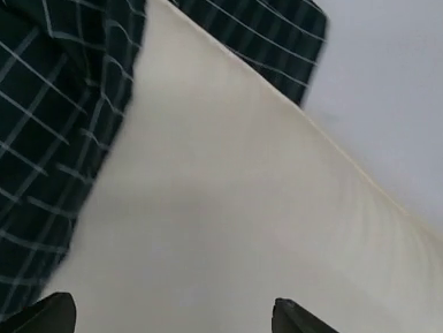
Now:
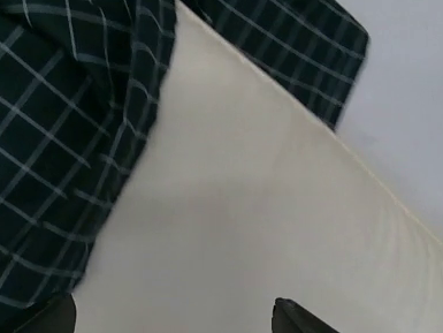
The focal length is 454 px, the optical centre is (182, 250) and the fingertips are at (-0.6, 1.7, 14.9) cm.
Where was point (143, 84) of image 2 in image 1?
[118, 61]
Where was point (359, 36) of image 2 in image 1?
[318, 18]
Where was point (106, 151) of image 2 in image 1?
[86, 126]
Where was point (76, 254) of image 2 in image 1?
[60, 229]
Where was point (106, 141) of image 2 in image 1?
[84, 118]
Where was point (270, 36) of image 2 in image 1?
[235, 19]
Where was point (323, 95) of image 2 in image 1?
[288, 76]
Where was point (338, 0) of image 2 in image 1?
out of view
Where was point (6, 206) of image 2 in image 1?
out of view
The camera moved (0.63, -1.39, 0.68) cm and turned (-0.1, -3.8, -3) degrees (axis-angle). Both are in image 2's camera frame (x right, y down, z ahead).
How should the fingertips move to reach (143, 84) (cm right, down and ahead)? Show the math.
Same point in image 1: (118, 61)
Lens distortion: small
Corrected for the turn = (118, 61) rotated by (0.1, 3.8, 3) degrees = (158, 59)
Parallax in y = 59 - 84 = -25 px
Pixels from centre = 59 - 250 = -191 px
Depth = (focal length * move down - pixels from centre * move ahead) / parallax = (454 * (-1.39) - (-191) * 0.68) / (-25) = (-631.06 - (-129.88)) / (-25) = -501.18 / (-25) = 20.0 cm
Right of the camera = (x - centre x) * depth / focal length = (143 - 182) * 20.0 / 454 = -1.7 cm
Down from the camera = (y - centre y) * depth / focal length = (84 - 250) * 20.0 / 454 = -7.3 cm
Offset = (right, down, depth) - fingertips = (-1.7, -7.3, 20.0) - (-0.6, 1.7, 14.9) = (-1.1, -9.0, 5.1) cm
Would closing now pinch that exact spot? no
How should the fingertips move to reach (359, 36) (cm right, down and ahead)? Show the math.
Same point in image 1: (318, 18)
Lens distortion: small
Corrected for the turn = (318, 18) rotated by (0.1, 3.8, 3) degrees = (364, 20)
Parallax in y = 20 - 36 = -16 px
Pixels from centre = 20 - 250 = -230 px
Depth = (focal length * move down - pixels from centre * move ahead) / parallax = (454 * (-1.39) - (-230) * 0.68) / (-16) = (-631.06 - (-156.4)) / (-16) = -474.66 / (-16) = 29.7 cm
Right of the camera: about 11.8 cm
Down from the camera: about -14.1 cm
Offset = (right, down, depth) - fingertips = (11.8, -14.1, 29.7) - (-0.6, 1.7, 14.9) = (12.4, -15.8, 14.8) cm
Would closing now pinch that exact spot? no
